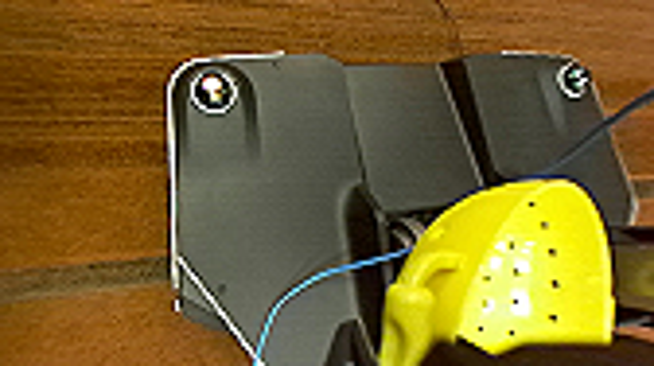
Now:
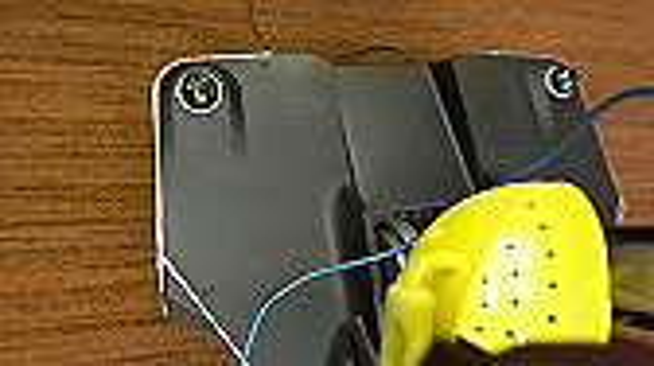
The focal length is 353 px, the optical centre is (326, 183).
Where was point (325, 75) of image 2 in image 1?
[337, 76]
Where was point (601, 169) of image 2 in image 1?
[615, 170]
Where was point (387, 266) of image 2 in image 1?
[400, 266]
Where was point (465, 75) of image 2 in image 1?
[476, 75]
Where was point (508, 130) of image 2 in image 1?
[520, 130]
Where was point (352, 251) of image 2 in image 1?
[363, 250]
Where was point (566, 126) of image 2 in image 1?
[579, 126]
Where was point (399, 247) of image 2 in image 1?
[410, 246]
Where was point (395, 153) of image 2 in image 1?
[406, 153]
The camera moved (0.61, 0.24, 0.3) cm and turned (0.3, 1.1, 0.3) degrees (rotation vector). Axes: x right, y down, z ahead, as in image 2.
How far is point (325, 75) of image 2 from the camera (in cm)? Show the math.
In image 1: (337, 76)
Lens distortion: small
With the camera's turn undone = (337, 76) rotated by (-0.3, -1.1, -0.3) degrees = (330, 78)
Parallax in x = 330 - 325 = 5 px, too small to triangulate
Depth ≈ 47.4 cm
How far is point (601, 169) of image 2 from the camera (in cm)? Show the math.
In image 1: (615, 170)
Lens distortion: small
With the camera's turn undone = (615, 170) rotated by (-0.3, -1.1, -0.3) degrees = (604, 171)
Parallax in x = 604 - 601 = 3 px, too small to triangulate
Depth ≈ 54.7 cm
